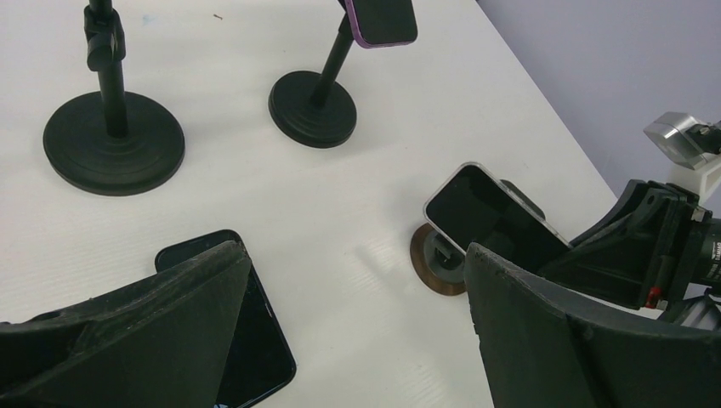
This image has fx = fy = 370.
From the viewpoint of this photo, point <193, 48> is 43.8 cm away.
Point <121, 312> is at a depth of 7.6 cm.
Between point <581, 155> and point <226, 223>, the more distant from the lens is point <581, 155>.
